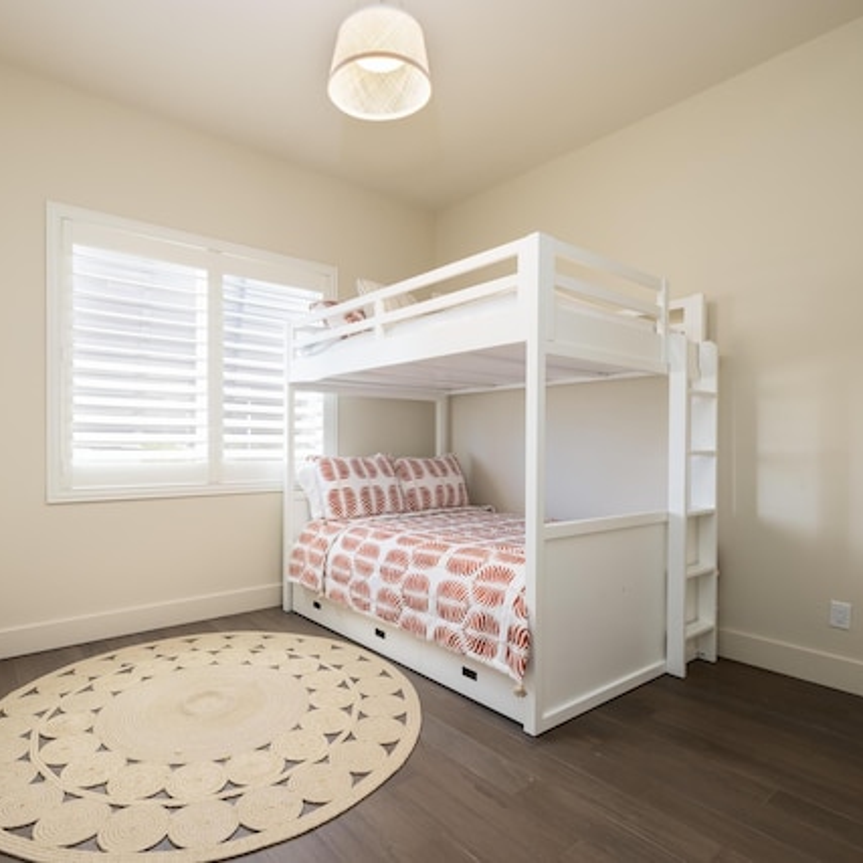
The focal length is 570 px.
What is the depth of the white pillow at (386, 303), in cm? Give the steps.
Endpoints: (357, 280), (415, 302)
True span: about 36.6 cm
Span in pixels = sqrt((415 - 357)^2 + (302 - 280)^2) = 62 px
Depth = focal length * true span / span in pixels = 570 * 36.6 / 62 = 336.5 cm
